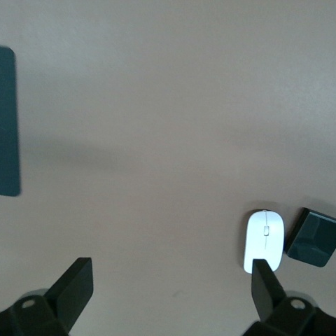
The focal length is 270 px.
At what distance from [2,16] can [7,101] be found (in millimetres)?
104

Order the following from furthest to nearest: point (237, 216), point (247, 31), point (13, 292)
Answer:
point (13, 292) → point (237, 216) → point (247, 31)

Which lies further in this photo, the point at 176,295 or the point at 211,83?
the point at 176,295

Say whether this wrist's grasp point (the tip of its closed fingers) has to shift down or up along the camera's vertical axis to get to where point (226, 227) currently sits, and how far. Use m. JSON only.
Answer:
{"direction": "down", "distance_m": 0.029}

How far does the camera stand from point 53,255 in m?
0.450

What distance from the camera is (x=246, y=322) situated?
472 millimetres

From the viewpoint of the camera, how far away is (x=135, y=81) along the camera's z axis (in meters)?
0.369

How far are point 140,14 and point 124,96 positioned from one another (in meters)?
0.104

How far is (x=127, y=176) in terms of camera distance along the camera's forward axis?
40.7cm

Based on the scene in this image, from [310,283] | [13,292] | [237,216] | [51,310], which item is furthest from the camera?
[13,292]

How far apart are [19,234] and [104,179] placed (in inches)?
6.63

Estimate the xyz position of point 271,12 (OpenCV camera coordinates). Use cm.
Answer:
(13.3, -19.9, 33.6)

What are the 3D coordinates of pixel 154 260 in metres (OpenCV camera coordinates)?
(-0.022, 0.151, 0.444)

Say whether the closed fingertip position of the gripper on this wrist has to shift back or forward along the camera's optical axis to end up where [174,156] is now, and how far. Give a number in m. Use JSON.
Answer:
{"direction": "forward", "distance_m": 0.231}

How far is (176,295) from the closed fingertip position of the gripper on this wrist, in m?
0.335

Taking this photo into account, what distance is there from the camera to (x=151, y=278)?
1.488 ft

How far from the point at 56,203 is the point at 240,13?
1.217 ft

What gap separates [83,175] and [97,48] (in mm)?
177

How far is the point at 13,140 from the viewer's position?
398 mm

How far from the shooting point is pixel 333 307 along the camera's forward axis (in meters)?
0.455

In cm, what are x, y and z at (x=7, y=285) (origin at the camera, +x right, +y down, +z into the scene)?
(-26.7, 19.6, 46.9)

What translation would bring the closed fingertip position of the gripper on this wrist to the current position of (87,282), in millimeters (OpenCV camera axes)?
(-46, -2, -15)

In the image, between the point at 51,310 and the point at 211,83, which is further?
the point at 211,83

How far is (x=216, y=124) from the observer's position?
0.379m

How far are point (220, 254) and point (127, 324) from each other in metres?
0.213

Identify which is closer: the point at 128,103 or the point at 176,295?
the point at 128,103

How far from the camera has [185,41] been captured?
1.155ft
